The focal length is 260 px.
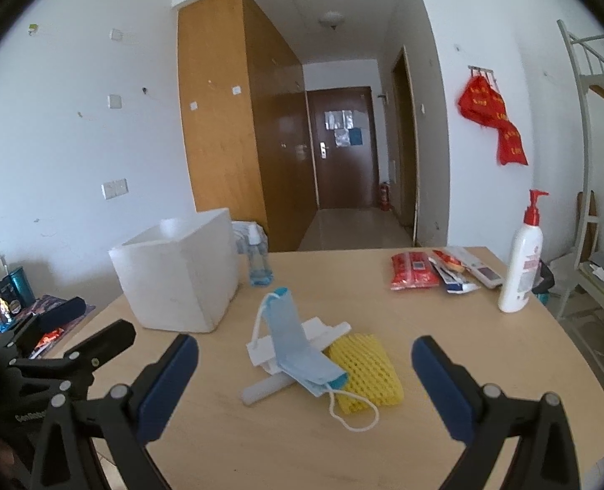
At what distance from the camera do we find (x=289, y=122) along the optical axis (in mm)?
2520

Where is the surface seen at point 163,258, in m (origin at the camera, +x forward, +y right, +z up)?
(0.325, -0.197, -0.016)

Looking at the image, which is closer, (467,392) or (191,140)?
(467,392)

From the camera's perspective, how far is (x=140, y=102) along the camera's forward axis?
47.09 inches

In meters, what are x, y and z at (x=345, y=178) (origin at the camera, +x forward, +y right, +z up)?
(3.980, 0.688, 1.070)

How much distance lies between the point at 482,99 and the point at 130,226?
2.17m

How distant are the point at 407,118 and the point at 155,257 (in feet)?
9.62

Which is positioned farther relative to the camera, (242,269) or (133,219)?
(133,219)

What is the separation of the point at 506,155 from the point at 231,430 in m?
1.83

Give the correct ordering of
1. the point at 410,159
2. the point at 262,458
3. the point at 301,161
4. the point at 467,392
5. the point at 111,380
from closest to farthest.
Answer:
the point at 467,392, the point at 262,458, the point at 111,380, the point at 410,159, the point at 301,161

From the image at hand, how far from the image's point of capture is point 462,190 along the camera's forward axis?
1.38 meters

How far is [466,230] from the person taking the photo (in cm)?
146.2

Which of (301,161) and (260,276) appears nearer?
(260,276)

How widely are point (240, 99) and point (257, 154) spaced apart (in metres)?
0.42

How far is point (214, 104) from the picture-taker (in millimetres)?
1566

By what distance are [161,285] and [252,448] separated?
0.872 feet

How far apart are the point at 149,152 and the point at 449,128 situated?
186.7cm

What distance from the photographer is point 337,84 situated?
11.318ft

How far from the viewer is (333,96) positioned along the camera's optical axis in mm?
3539

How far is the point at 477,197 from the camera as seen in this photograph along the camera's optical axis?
1.37 metres

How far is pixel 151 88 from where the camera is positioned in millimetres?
1267

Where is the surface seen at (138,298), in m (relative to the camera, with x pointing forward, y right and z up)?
(0.363, -0.278, -0.086)

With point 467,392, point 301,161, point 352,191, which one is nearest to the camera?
point 467,392
